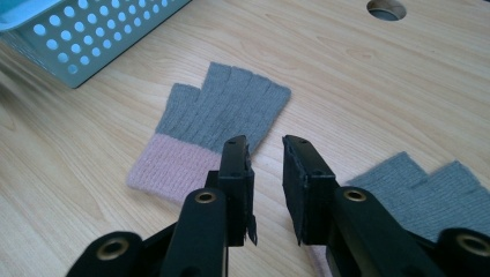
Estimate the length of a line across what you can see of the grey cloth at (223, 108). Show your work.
Real span: about 10.7 cm
Edge pixels: (172, 91), (271, 125)
Span in the image = sqrt((271 - 172)^2 + (125 - 91)^2) = 105 px
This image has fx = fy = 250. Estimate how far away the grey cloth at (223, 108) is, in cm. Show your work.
Depth = focal length * real span / span in the image = 250 * 10.7 / 105 = 25.5 cm
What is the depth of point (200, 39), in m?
0.31
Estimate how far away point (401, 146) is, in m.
0.23
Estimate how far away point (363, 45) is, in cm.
29.6
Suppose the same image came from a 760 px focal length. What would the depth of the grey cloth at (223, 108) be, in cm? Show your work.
Depth = focal length * real span / span in the image = 760 * 10.7 / 105 = 77.4 cm
